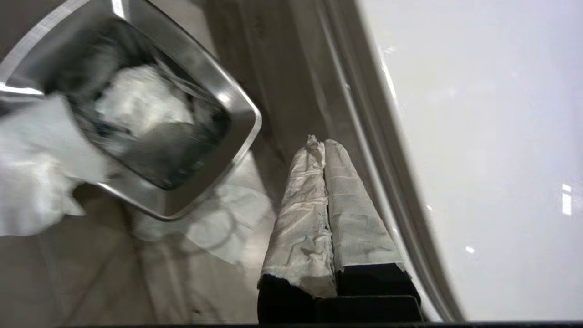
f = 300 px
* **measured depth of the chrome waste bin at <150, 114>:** 41.6 cm.
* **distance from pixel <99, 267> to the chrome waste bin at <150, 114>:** 23.9 cm.
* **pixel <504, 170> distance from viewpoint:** 25.8 cm.
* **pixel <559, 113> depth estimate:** 27.6 cm.
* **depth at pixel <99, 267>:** 43.1 cm.
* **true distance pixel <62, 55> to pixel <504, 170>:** 45.1 cm.
